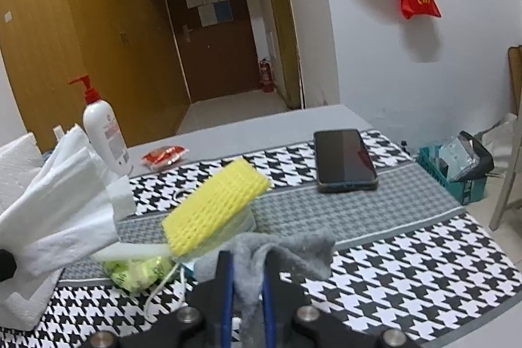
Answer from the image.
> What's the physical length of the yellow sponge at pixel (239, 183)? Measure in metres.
0.110 metres
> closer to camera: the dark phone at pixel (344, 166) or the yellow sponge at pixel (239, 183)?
the yellow sponge
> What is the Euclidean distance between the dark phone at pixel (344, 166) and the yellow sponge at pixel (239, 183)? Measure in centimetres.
15.6 centimetres
